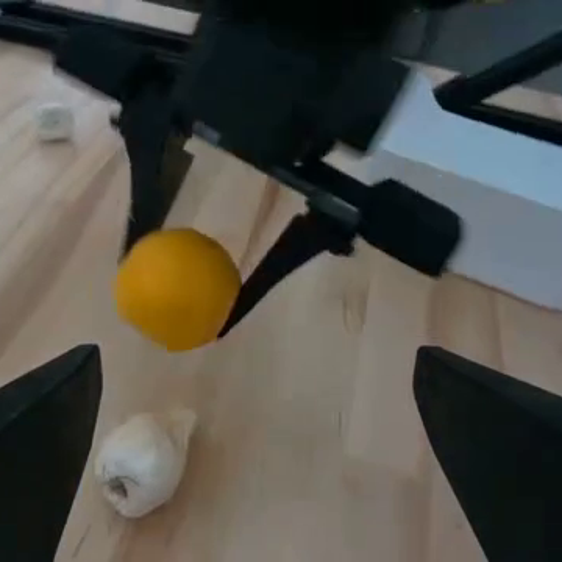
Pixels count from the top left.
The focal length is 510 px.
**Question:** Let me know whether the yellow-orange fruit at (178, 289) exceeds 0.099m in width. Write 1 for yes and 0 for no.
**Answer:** 0

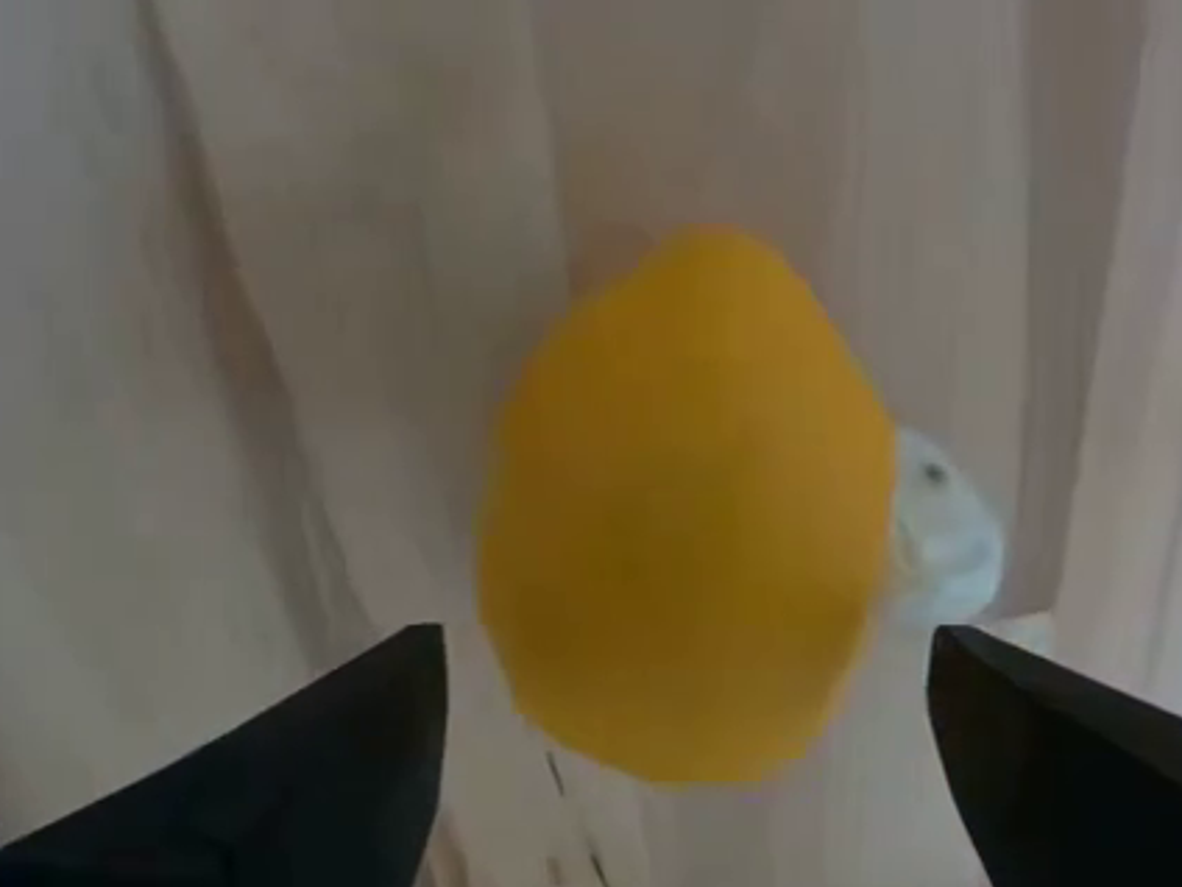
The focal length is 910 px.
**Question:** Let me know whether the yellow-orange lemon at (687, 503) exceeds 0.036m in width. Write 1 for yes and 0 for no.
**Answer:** 1

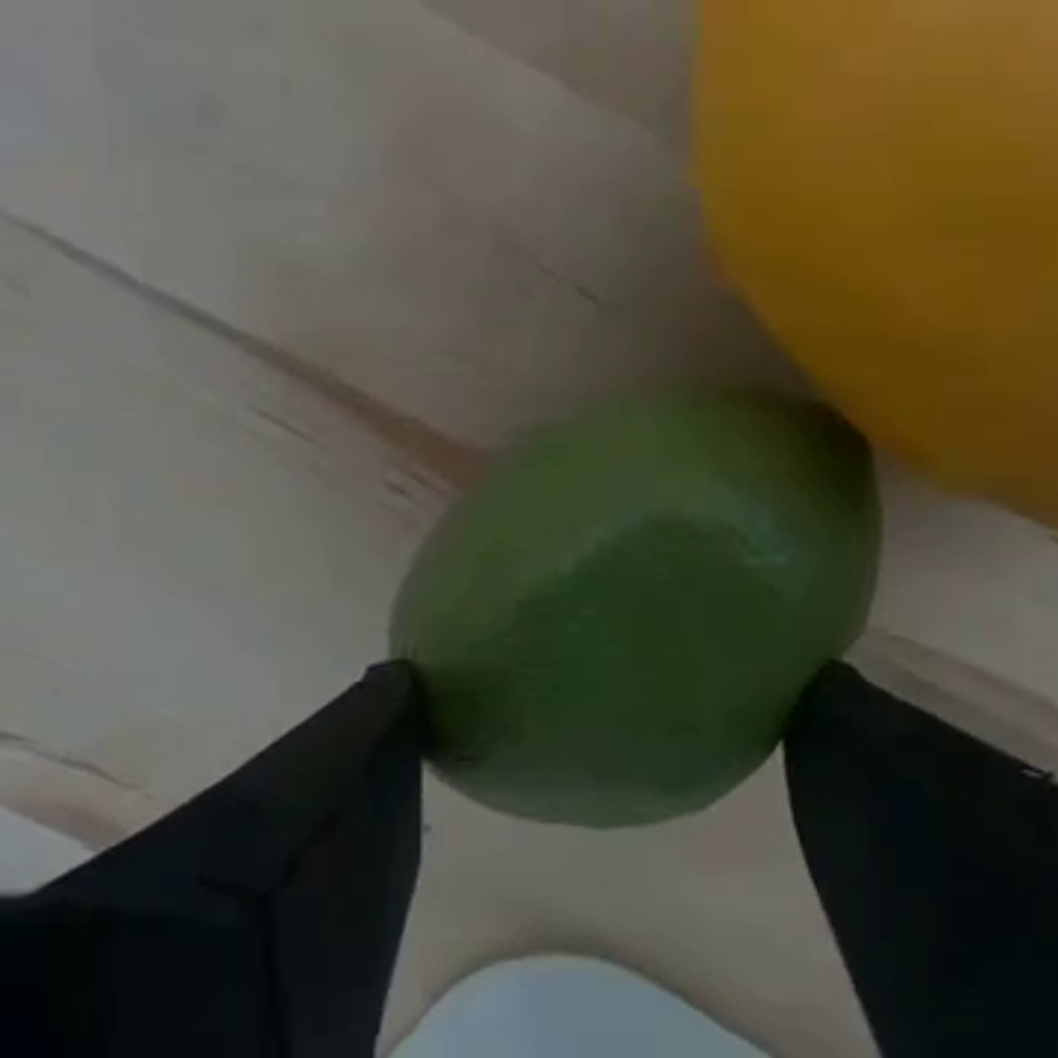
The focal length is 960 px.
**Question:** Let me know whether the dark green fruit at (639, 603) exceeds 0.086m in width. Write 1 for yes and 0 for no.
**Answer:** 0

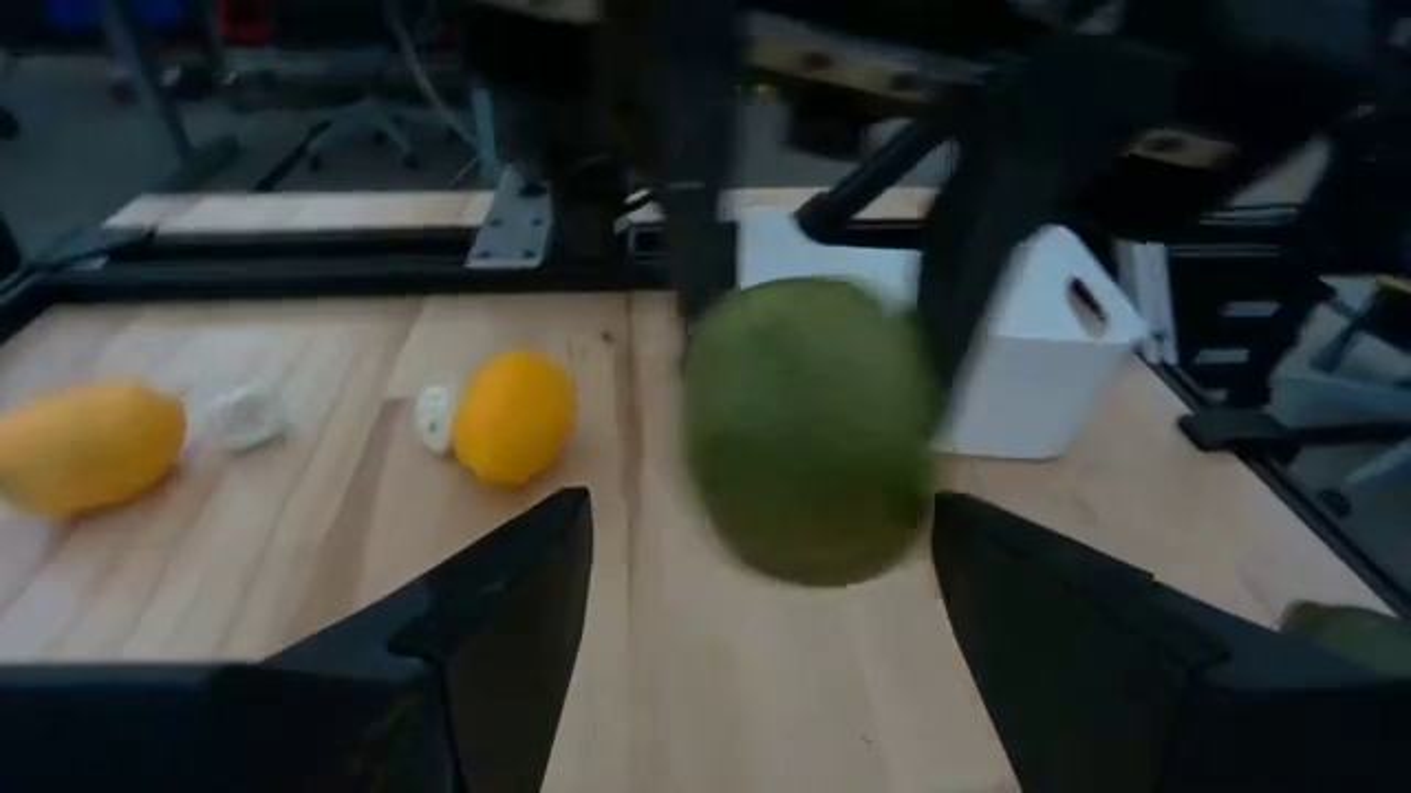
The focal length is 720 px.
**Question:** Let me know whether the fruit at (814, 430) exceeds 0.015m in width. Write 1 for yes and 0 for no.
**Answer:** 1

